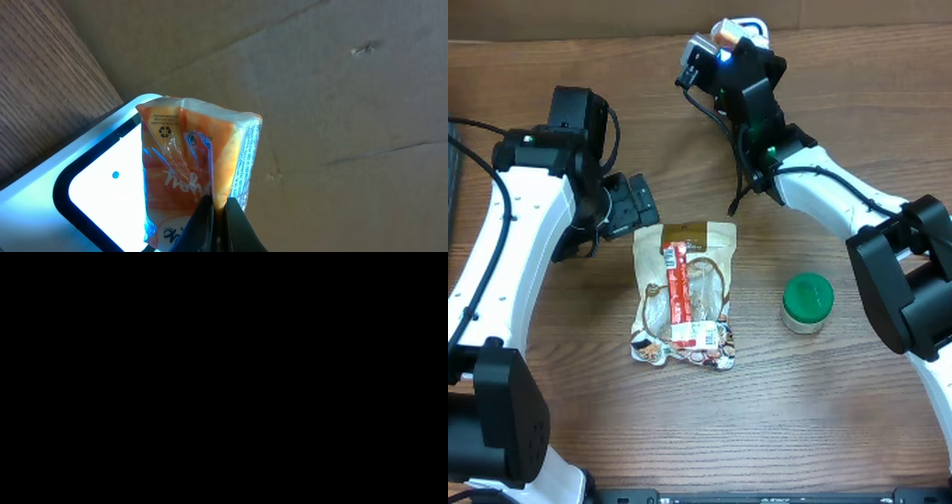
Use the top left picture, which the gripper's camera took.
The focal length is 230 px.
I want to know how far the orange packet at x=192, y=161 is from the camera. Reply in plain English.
The depth of the orange packet at x=192, y=161 is 10.0 cm.
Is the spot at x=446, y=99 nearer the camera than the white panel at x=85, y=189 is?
no
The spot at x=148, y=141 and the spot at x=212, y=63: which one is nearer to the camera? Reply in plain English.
The nearer to the camera, of the spot at x=148, y=141 and the spot at x=212, y=63, is the spot at x=148, y=141.
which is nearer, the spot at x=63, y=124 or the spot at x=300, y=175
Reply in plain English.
Between the spot at x=300, y=175 and the spot at x=63, y=124, the nearer to the camera turns out to be the spot at x=63, y=124.
